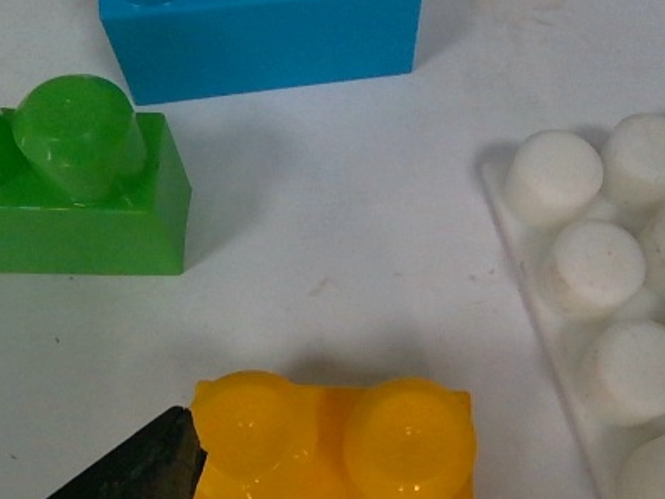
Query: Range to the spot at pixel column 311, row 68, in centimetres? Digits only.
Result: 23.0
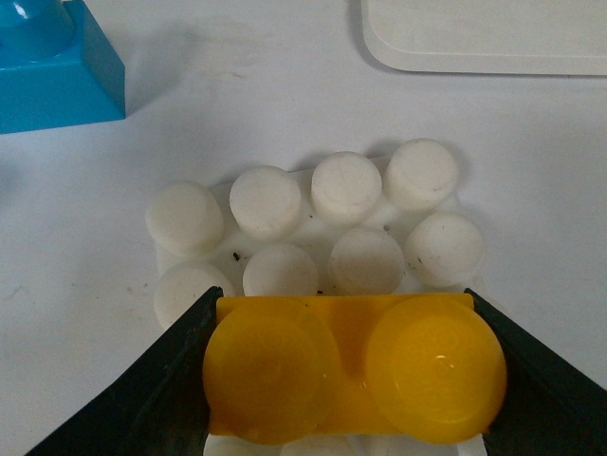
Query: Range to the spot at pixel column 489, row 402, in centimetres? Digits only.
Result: 6.9
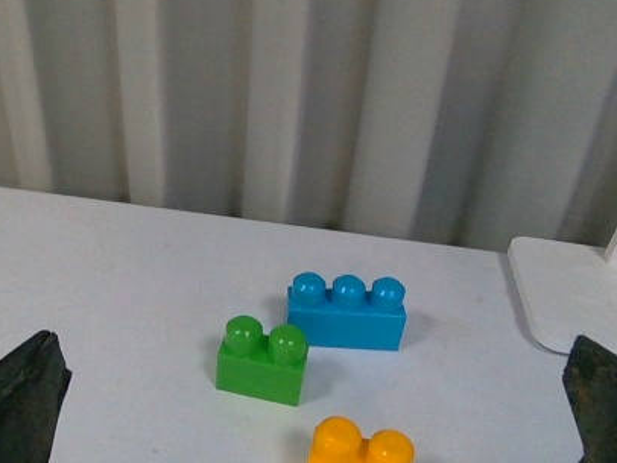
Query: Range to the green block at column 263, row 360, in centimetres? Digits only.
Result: 43.3
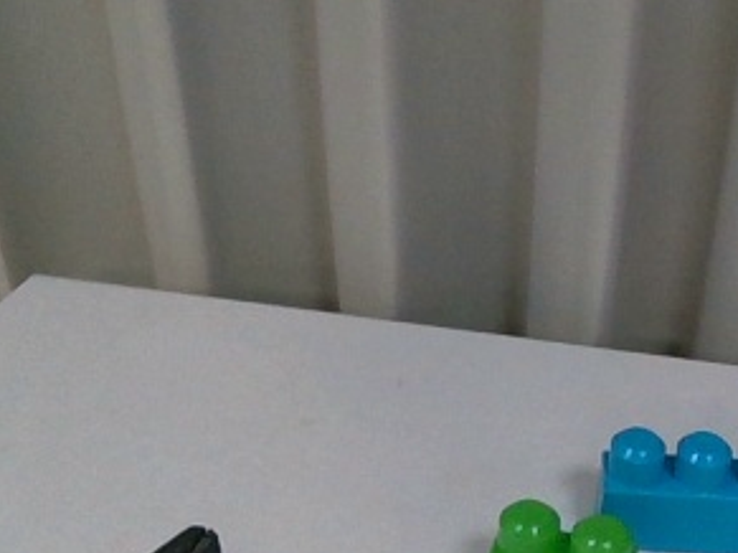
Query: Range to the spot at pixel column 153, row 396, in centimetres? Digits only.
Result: 63.0
